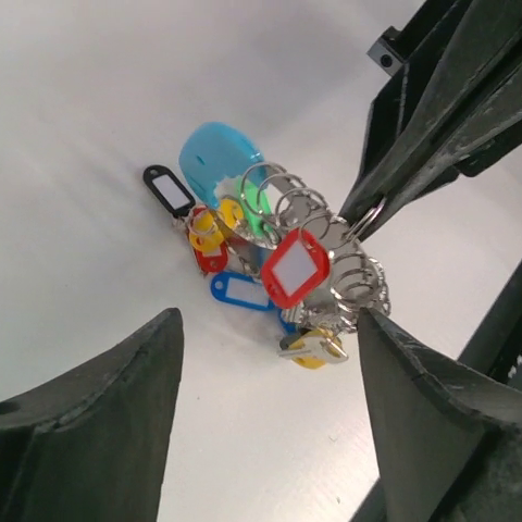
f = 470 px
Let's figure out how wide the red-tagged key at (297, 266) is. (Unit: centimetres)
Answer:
Roughly 2.0cm
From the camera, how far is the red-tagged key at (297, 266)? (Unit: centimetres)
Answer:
Roughly 17.6cm
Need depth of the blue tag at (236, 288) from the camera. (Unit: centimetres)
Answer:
Roughly 32.2cm
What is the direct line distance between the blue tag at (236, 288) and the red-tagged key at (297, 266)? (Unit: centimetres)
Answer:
Roughly 15.1cm
